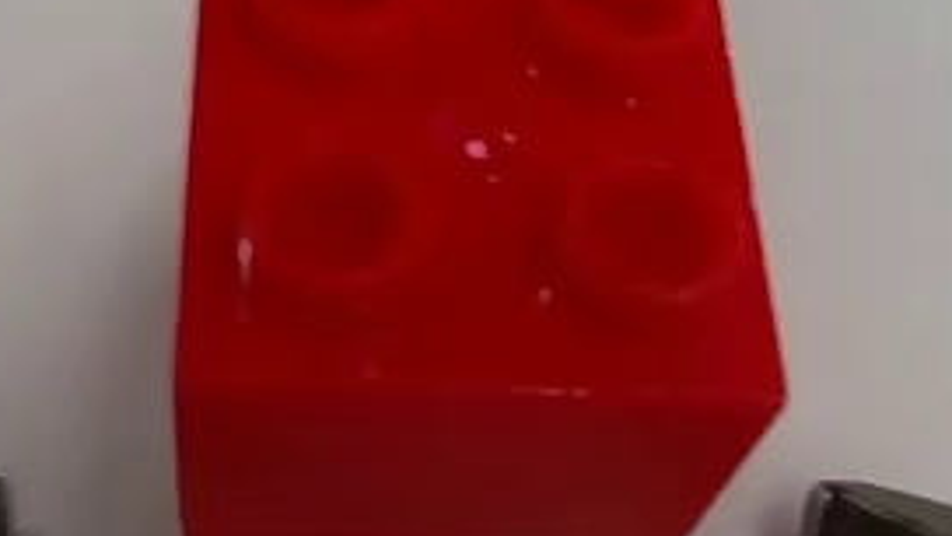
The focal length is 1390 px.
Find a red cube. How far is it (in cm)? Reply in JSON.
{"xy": [477, 327], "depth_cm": 7.5}
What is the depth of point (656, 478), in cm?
8.1
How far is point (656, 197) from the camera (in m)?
0.077
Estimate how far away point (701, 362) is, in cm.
7.4
